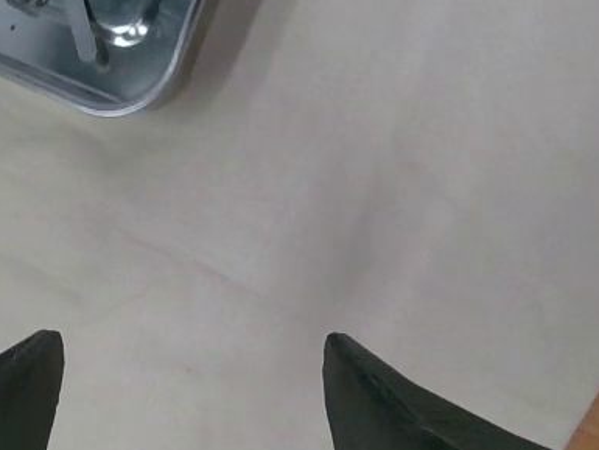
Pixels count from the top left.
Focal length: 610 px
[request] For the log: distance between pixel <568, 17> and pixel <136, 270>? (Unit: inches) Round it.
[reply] About 8 inches
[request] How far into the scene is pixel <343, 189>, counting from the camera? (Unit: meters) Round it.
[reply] About 0.27 meters
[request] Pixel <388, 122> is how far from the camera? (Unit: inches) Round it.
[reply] About 11 inches
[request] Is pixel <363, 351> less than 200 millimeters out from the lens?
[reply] Yes
